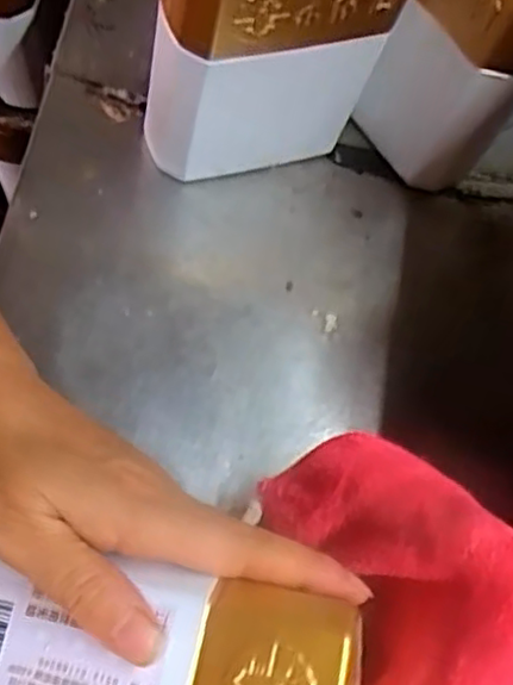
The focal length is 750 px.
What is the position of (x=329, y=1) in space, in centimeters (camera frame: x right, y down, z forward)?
(2.9, -14.2, 33.8)

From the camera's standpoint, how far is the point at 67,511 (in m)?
0.224

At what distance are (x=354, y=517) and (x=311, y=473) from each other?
35 mm

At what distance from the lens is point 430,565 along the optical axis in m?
0.239

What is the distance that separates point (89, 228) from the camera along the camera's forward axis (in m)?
0.404

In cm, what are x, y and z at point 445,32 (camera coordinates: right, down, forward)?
(8.7, -14.3, 38.0)

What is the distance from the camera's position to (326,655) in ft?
0.696

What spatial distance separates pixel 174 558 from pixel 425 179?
0.953ft

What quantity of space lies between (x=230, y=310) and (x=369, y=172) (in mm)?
123

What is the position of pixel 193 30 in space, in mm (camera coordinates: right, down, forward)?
(-29, -135, 341)

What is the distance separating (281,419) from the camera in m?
0.376

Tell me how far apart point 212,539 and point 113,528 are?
0.031 m

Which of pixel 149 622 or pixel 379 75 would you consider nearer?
pixel 149 622

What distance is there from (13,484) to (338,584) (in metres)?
0.109

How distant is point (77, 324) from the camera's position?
1.278 ft

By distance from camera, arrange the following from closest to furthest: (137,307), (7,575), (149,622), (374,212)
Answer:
(149,622) < (7,575) < (137,307) < (374,212)

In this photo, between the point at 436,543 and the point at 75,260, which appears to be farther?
the point at 75,260

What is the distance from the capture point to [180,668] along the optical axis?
0.215 metres

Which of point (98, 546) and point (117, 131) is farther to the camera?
point (117, 131)

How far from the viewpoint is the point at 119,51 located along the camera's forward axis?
0.458 m

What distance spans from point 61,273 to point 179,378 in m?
0.086

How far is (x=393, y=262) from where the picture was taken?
0.426 meters

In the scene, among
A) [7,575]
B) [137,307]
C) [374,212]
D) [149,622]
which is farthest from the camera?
[374,212]
